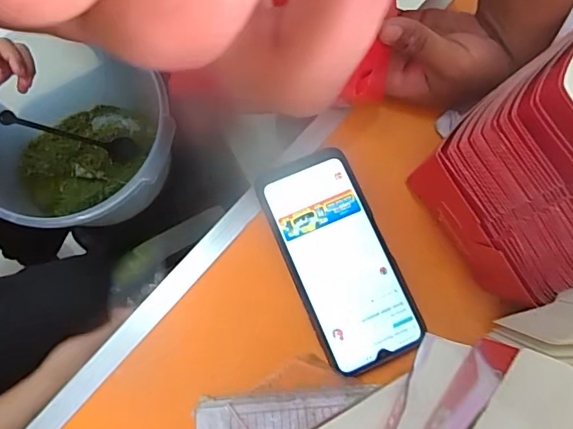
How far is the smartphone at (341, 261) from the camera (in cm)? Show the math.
Edges: (293, 161), (386, 361)
Physical size parallel to the image plane ≈ 17.2 cm
Apparent size = √((386 - 293)² + (361 - 161)²) = 221 px
Focal length ≈ 480 px
Distance from the camera = focal length · physical size / apparent size = 480 · 17.2 / 221 = 37.4 cm
